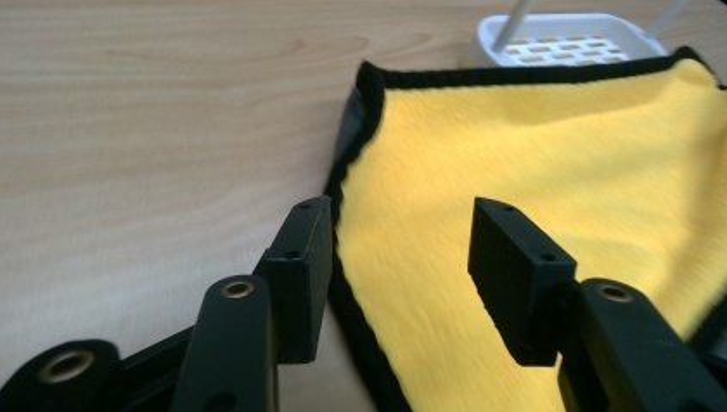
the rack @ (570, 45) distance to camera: 10.8 inches
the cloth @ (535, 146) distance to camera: 8.6 inches
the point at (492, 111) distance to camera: 8.8 inches
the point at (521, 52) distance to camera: 9.9 inches
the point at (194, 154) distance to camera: 6.4 inches
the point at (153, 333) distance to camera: 4.8 inches
